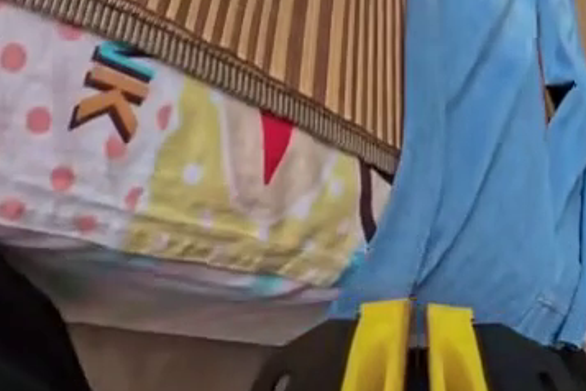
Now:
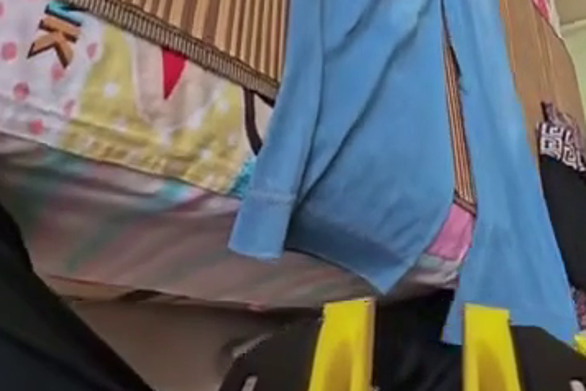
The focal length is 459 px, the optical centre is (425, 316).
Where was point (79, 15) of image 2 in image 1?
[146, 64]
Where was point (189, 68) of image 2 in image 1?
[296, 138]
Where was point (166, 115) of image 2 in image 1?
[267, 204]
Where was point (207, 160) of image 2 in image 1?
[311, 253]
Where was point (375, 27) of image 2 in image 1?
[492, 66]
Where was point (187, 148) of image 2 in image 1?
[289, 242]
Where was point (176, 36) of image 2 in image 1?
[279, 94]
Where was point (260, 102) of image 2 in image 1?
[377, 179]
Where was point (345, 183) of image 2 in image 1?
[459, 263]
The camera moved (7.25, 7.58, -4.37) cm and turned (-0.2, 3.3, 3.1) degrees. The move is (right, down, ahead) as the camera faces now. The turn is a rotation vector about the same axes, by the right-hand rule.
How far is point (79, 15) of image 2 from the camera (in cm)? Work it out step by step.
In image 1: (146, 64)
Lens distortion: too large to triangulate
Depth ≈ 17.8 cm
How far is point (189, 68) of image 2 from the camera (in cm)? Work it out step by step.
In image 1: (296, 138)
Lens distortion: too large to triangulate
Depth ≈ 24.8 cm
